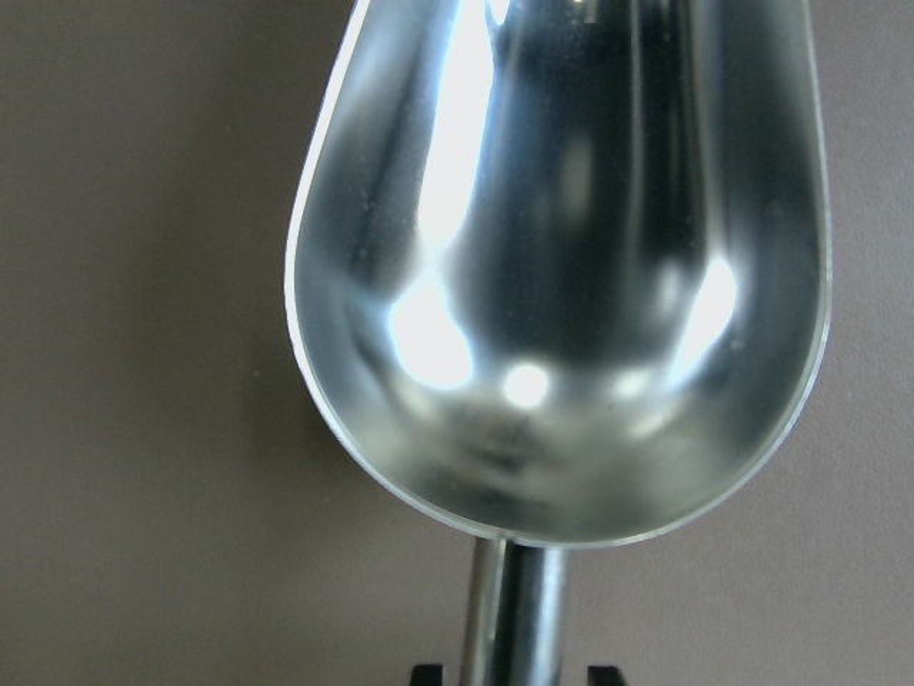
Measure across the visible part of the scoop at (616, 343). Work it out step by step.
True size ≈ 9.7 cm
Endpoints: (293, 343), (823, 343)
Apparent size = 823 - 293 = 530 px
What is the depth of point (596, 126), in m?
0.140
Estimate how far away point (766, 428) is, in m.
0.121
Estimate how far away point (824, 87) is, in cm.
15.2
